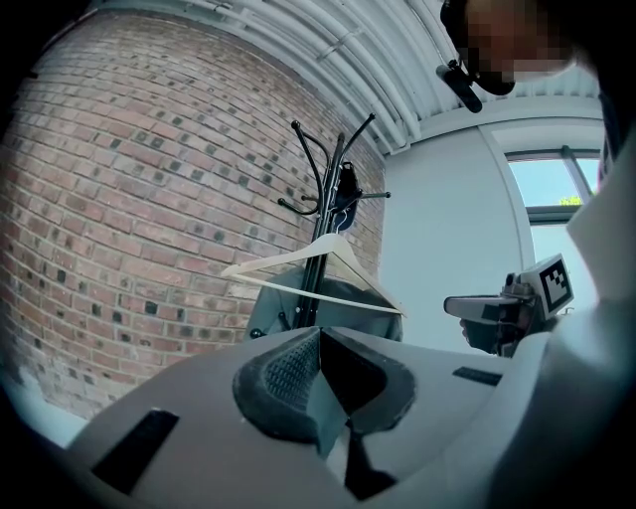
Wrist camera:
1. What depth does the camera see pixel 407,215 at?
116.9 cm
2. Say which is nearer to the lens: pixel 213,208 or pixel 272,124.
pixel 213,208
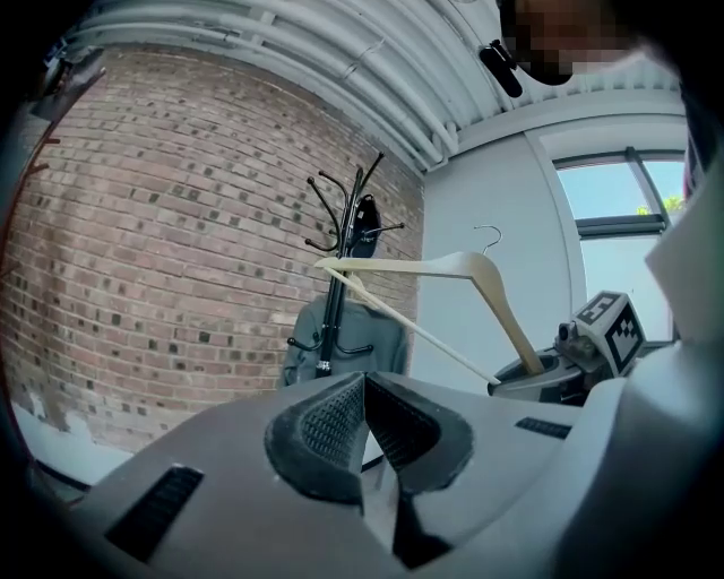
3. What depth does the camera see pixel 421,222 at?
145.4 cm
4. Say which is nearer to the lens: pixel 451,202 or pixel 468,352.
pixel 468,352
